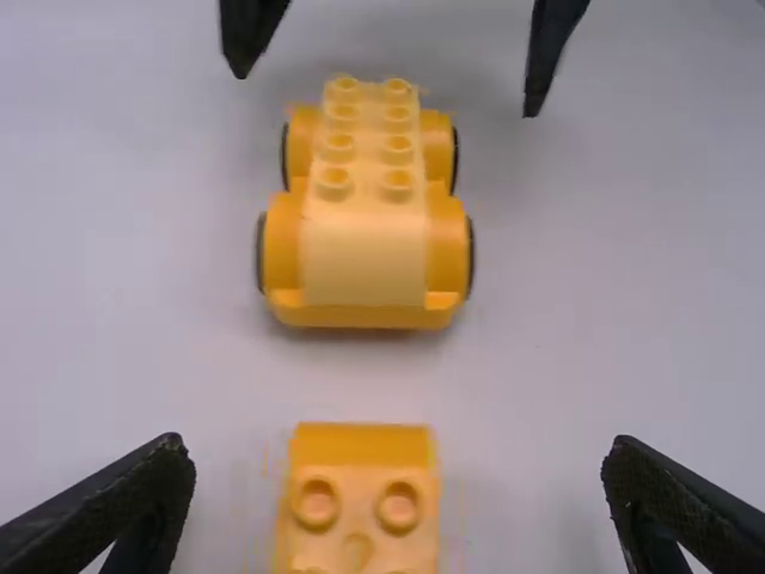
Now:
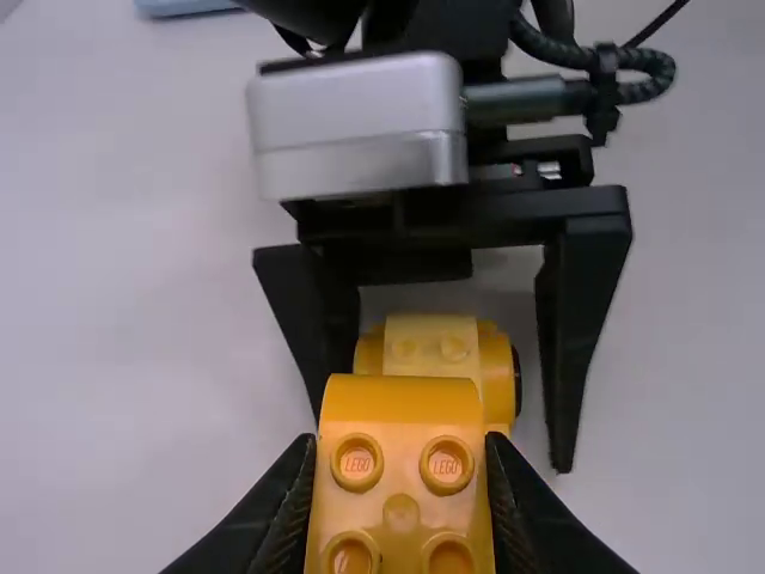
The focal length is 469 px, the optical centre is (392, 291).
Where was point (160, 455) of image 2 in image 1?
[63, 226]
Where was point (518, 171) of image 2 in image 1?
out of view
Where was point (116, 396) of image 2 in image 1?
[15, 180]
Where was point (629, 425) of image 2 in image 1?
[561, 219]
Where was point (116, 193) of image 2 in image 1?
[35, 28]
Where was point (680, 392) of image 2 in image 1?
[607, 200]
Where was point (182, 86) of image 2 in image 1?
out of view
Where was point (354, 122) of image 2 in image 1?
out of view
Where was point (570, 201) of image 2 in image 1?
moved
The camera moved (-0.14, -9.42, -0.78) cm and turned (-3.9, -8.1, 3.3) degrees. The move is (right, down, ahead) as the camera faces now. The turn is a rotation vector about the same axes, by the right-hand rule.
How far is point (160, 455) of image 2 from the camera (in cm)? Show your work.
Match in image 1: (63, 226)
Lens distortion: small
With the camera's turn undone = (63, 226) rotated by (3.9, 8.1, -3.3) degrees = (147, 216)
Parallax in y = 216 - 455 = -239 px
Pixels from centre = 216 - 291 = -75 px
Depth = (focal length × move down - pixels from centre × move ahead) / parallax = (469 × (-9.42) - (-75) × (-0.78)) / (-239) = (-4417.98 - 58.5) / (-239) = -4476.48 / (-239) = 18.7 cm
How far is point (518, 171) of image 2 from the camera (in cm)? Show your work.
Match in image 1: out of view, so can't triangulate
Depth ≈ 14.0 cm
